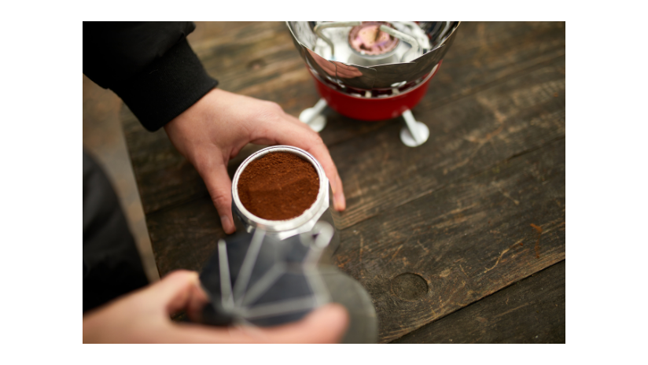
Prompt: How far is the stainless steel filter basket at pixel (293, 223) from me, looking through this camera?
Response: around 26.1 centimeters

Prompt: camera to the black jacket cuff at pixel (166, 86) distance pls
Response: around 32.8 centimeters

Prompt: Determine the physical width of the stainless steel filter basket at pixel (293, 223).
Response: around 7.2 centimeters

